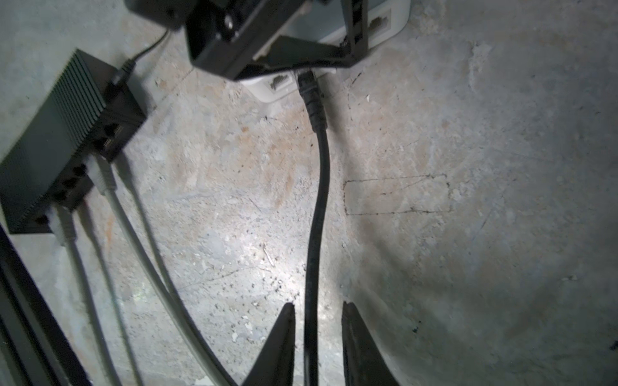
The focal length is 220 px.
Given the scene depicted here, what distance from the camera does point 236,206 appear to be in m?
0.148

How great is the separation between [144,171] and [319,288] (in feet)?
0.545

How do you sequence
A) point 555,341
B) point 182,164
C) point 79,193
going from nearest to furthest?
point 555,341 < point 182,164 < point 79,193

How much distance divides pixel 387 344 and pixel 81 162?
0.820 ft

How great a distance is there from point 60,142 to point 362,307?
0.250 metres

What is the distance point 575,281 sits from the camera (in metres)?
0.094

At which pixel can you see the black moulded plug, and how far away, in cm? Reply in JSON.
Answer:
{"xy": [309, 89], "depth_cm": 12.1}

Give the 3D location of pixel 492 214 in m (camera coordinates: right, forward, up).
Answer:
(0.084, 0.105, -0.011)

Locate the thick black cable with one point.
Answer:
(321, 187)

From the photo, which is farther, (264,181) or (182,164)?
(182,164)

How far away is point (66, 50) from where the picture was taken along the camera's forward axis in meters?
0.225

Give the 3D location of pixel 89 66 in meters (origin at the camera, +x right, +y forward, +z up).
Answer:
(-0.178, 0.168, 0.090)

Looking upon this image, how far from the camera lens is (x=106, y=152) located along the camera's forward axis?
0.177 meters

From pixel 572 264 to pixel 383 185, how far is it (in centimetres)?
8.6

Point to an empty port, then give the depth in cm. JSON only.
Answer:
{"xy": [280, 82], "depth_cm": 13.6}

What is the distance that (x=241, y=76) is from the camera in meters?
0.085

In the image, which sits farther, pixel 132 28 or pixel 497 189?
pixel 132 28

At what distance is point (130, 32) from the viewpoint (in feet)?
0.647

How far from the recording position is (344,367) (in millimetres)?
93

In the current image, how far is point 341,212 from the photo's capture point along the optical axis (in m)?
0.126
